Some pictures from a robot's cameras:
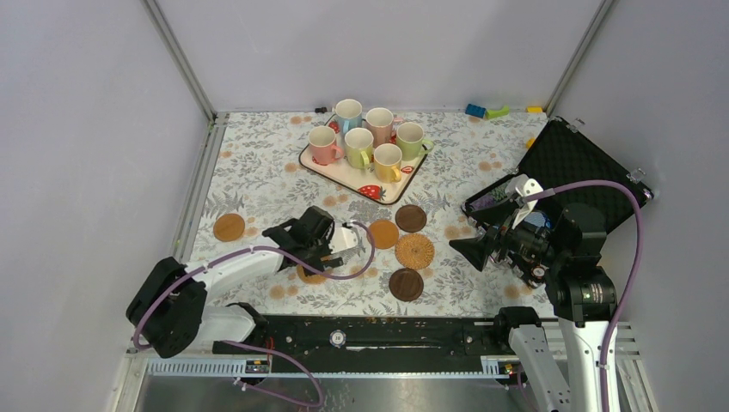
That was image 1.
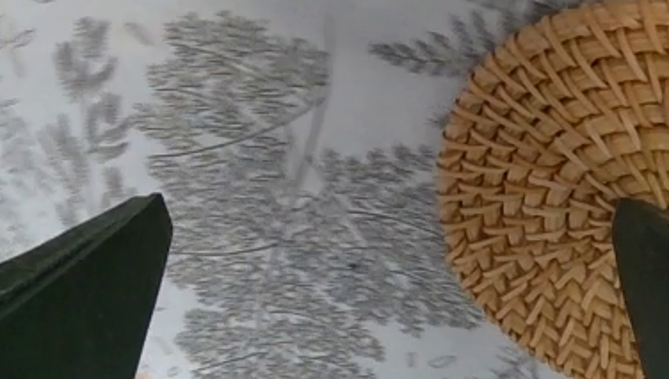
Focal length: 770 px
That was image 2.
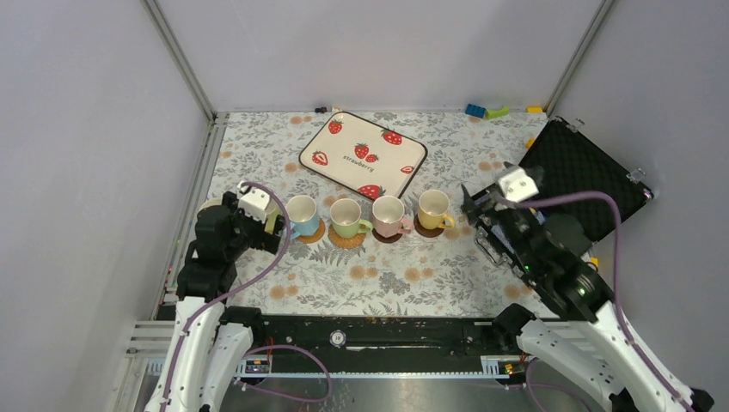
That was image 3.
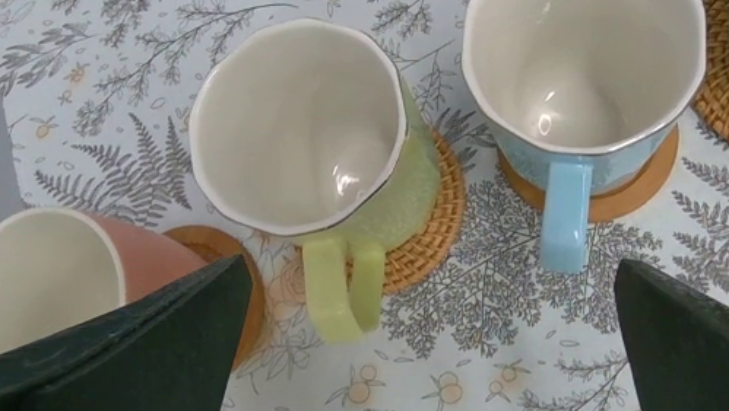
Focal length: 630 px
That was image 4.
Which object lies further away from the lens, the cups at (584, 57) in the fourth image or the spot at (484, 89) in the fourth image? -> the cups at (584, 57) in the fourth image
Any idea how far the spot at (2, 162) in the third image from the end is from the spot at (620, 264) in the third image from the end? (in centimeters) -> roughly 20.2cm
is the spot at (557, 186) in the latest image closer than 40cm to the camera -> yes
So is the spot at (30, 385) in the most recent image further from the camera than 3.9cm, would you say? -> yes
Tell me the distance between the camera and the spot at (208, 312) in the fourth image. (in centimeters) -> roughly 13.0cm
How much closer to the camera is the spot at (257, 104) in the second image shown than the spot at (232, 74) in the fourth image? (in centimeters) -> 5.6cm
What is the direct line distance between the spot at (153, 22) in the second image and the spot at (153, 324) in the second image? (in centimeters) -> roughly 11.8cm
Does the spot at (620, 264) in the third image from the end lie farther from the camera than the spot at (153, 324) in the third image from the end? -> no
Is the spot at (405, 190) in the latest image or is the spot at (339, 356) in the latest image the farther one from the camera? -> the spot at (339, 356) in the latest image
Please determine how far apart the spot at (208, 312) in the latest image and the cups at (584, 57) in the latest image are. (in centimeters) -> roughly 22.2cm
